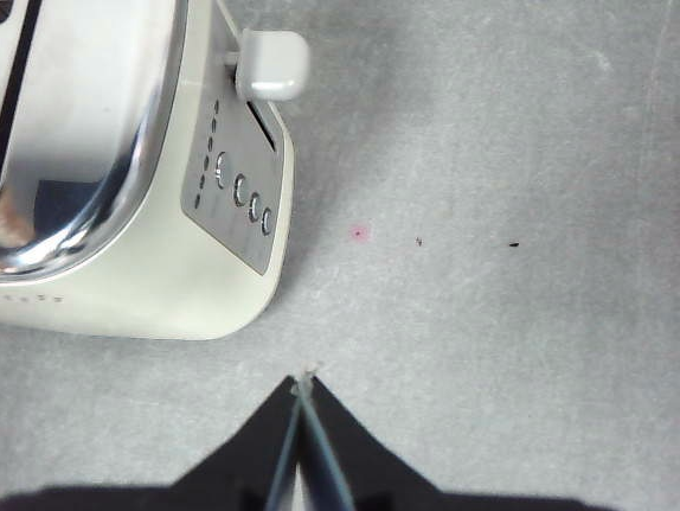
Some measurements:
Required end-effector translation to the lever?
1.6 cm left, 7.6 cm up and 11.2 cm forward
